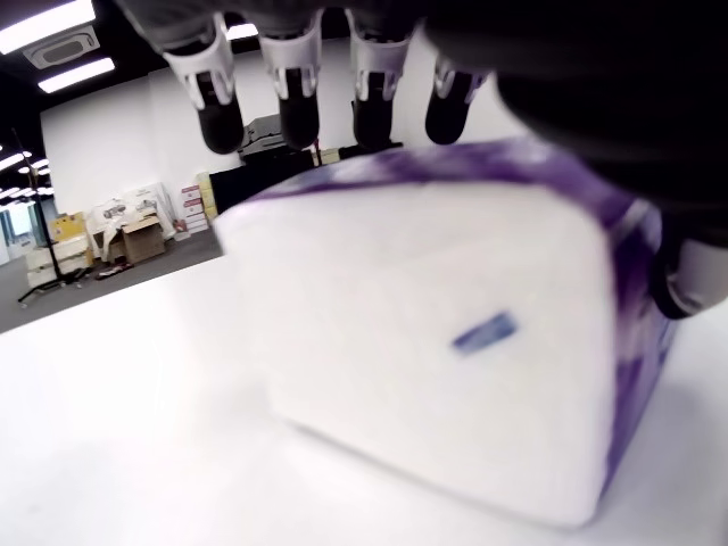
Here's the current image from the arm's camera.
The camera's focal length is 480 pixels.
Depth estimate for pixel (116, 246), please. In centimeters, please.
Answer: 479.9 cm.
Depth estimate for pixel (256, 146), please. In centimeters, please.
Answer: 489.6 cm.
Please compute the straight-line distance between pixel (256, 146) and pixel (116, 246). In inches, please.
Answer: Close to 76.4 in.
